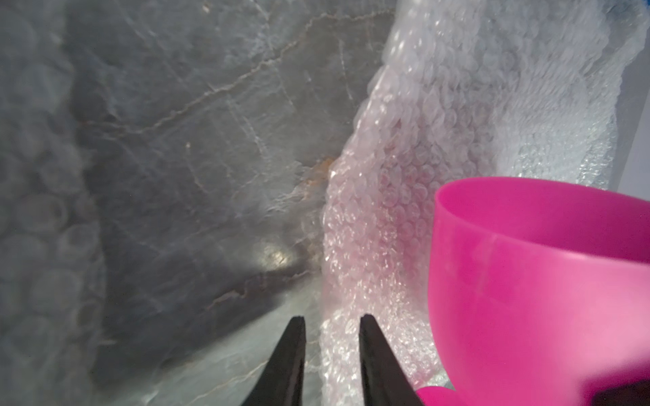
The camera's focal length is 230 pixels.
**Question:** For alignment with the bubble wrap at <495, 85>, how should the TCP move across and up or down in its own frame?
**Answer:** 0.110 m right and 0.084 m up

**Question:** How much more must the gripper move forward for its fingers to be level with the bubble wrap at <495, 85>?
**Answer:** approx. 0.102 m

